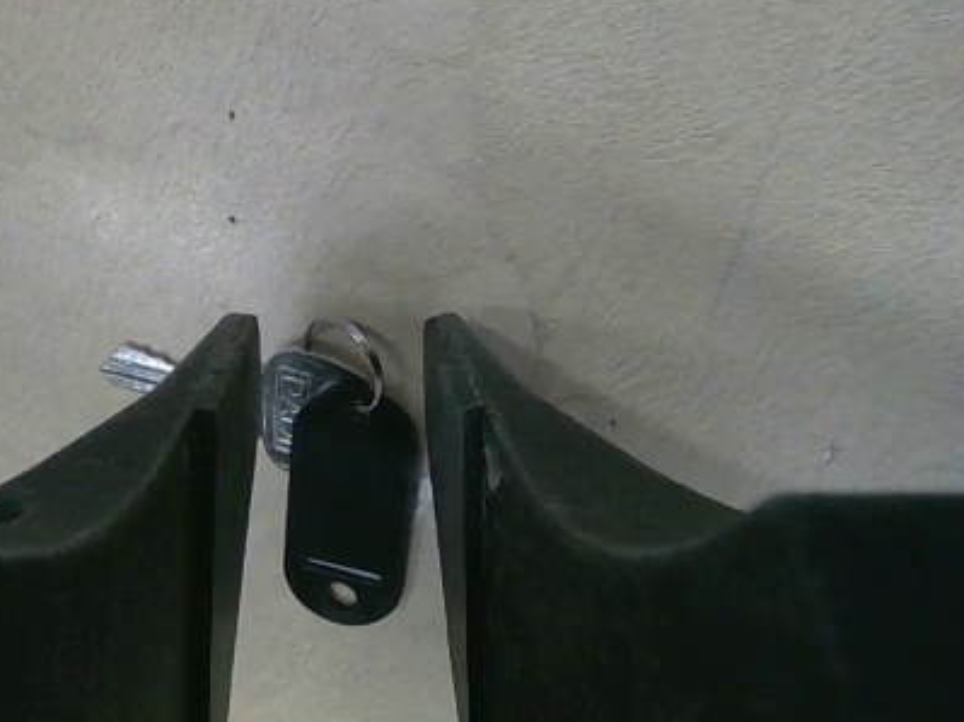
(1) Would a 1 centimetre slot accommodate the black-tagged key seen at (356, 450) widthwise?
Solution: No.
(2) At what distance from the camera does the black-tagged key seen at (356, 450) appear? Answer in a sentence.
Solution: The black-tagged key seen at (356, 450) has a depth from the camera of 16.1 centimetres.
